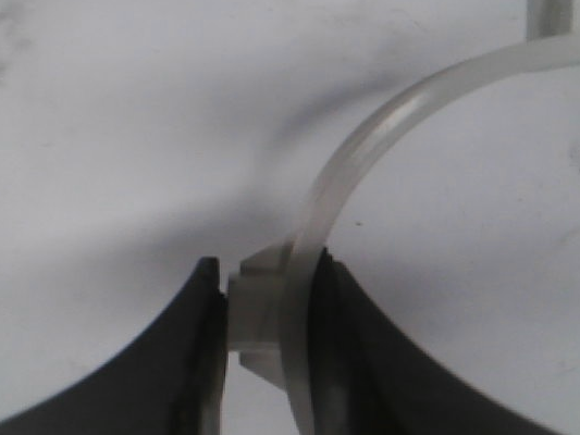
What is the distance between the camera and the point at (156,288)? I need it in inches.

7.9

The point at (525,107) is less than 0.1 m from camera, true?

no

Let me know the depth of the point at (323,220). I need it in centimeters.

12.1

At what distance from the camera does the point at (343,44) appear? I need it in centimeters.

19.7

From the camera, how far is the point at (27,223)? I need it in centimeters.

19.2

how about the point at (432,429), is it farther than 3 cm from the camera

yes

